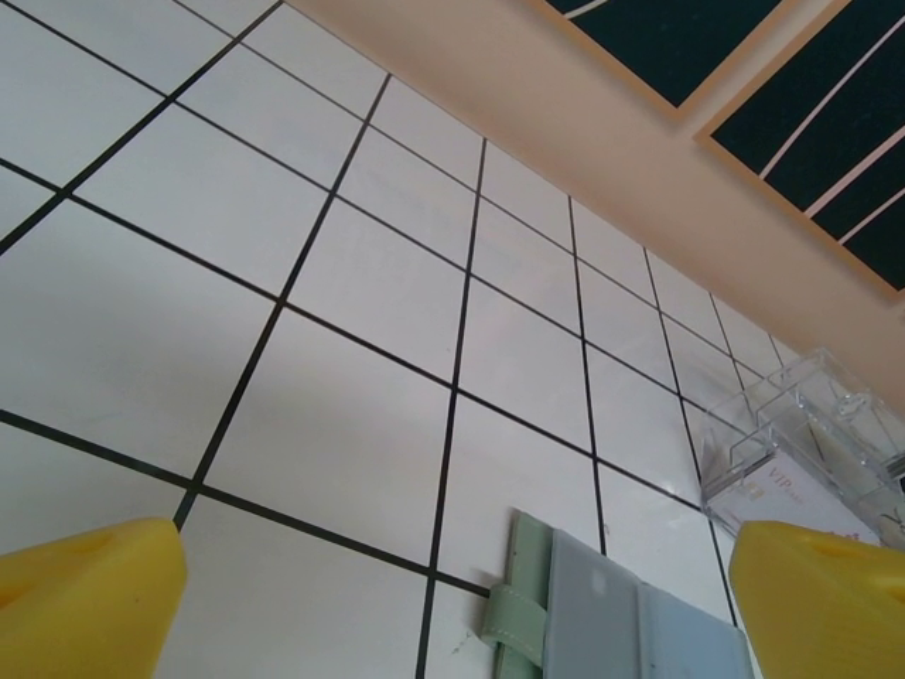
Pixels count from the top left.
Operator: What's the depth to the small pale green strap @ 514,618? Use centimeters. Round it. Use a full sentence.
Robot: Measured from the camera, the small pale green strap @ 514,618 is 22 centimeters away.
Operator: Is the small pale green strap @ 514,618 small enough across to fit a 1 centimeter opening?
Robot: Nope
